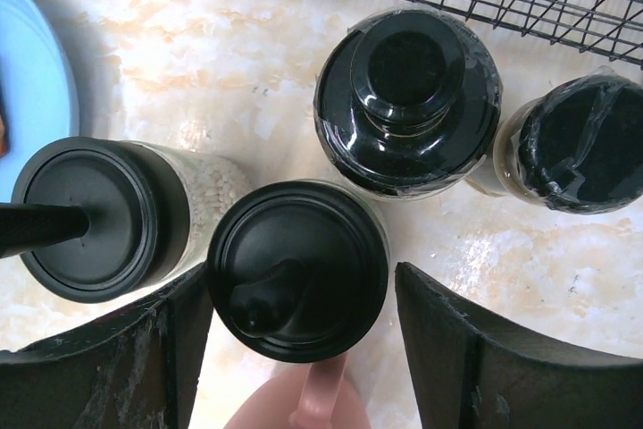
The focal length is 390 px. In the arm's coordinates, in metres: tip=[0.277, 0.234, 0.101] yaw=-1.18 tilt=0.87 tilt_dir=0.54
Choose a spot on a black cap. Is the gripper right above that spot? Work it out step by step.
Black cap: at (329, 279)
Spot straight below the gripper: (305, 270)
Offset right in the picture ~ 0.012 m
Offset up in the picture ~ 0.001 m
Picture right, in the arm's axes = (cos(yaw), sin(yaw)) = (cos(-1.18), sin(-1.18)) = (0.381, -0.925)
Picture up, in the arm's axes = (-sin(yaw), cos(yaw)) = (0.925, 0.381)
Move = offset right * picture right + offset up * picture up = 0.012 * (0.381, -0.925) + 0.001 * (0.925, 0.381) = (0.005, -0.011) m
New position = tip + move = (0.277, 0.234) + (0.005, -0.011) = (0.282, 0.223) m
Length of the move = sqrt(0.005**2 + (-0.011)**2) = 0.012 m
Lined up (within 0.02 m)? 0.012 < 0.02, so yes
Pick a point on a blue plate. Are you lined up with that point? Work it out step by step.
Blue plate: at (21, 46)
Spot straight below the gripper: (305, 270)
Offset right in the picture ~ -0.206 m
Offset up in the picture ~ 0.130 m
Picture right, in the arm's axes = (cos(yaw), sin(yaw)) = (cos(-1.18), sin(-1.18)) = (0.381, -0.925)
Picture up, in the arm's axes = (-sin(yaw), cos(yaw)) = (0.925, 0.381)
Move = offset right * picture right + offset up * picture up = -0.206 * (0.381, -0.925) + 0.130 * (0.925, 0.381) = (0.042, 0.240) m
New position = tip + move = (0.277, 0.234) + (0.042, 0.240) = (0.319, 0.474) m
Length of the move = sqrt(0.042**2 + 0.240**2) = 0.244 m
Lined up (within 0.02 m)? 0.244 >= 0.02, so no
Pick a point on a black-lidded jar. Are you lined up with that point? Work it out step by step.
Black-lidded jar: at (408, 89)
Spot straight below the gripper: (305, 270)
Offset right in the picture ~ 0.034 m
Offset up in the picture ~ 0.049 m
Picture right, in the arm's axes = (cos(yaw), sin(yaw)) = (cos(-1.18), sin(-1.18)) = (0.381, -0.925)
Picture up, in the arm's axes = (-sin(yaw), cos(yaw)) = (0.925, 0.381)
Move = offset right * picture right + offset up * picture up = 0.034 * (0.381, -0.925) + 0.049 * (0.925, 0.381) = (0.058, -0.013) m
New position = tip + move = (0.277, 0.234) + (0.058, -0.013) = (0.335, 0.221) m
Length of the move = sqrt(0.058**2 + (-0.013)**2) = 0.059 m
Lined up (within 0.02 m)? 0.059 >= 0.02, so no
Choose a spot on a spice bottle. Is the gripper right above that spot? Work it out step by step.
Spice bottle: at (111, 216)
Spot straight below the gripper: (305, 270)
Offset right in the picture ~ -0.064 m
Offset up in the picture ~ 0.020 m
Picture right, in the arm's axes = (cos(yaw), sin(yaw)) = (cos(-1.18), sin(-1.18)) = (0.381, -0.925)
Picture up, in the arm's axes = (-sin(yaw), cos(yaw)) = (0.925, 0.381)
Move = offset right * picture right + offset up * picture up = -0.064 * (0.381, -0.925) + 0.020 * (0.925, 0.381) = (-0.006, 0.067) m
New position = tip + move = (0.277, 0.234) + (-0.006, 0.067) = (0.271, 0.301) m
Length of the move = sqrt((-0.006)**2 + 0.067**2) = 0.067 m
Lined up (within 0.02 m)? 0.067 >= 0.02, so no
